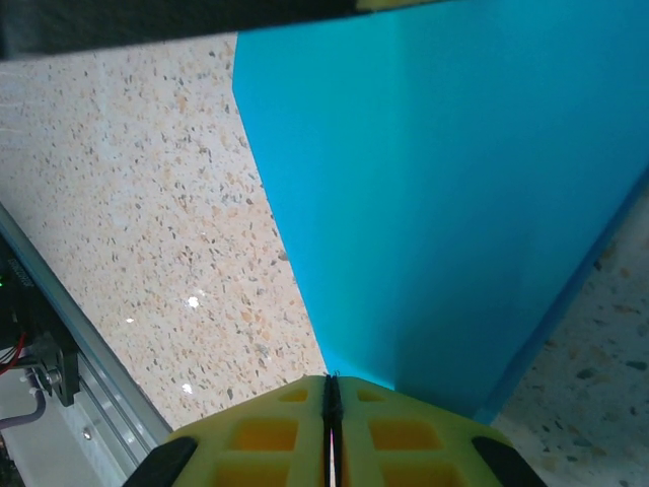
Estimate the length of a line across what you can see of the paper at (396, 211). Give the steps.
Actual span ≈ 8.3 cm
Edge pixels: (272, 211), (623, 211)
Apparent span = 623 - 272 = 351 px
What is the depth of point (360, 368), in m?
0.101
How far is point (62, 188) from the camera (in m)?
0.232
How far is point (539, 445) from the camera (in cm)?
8.2
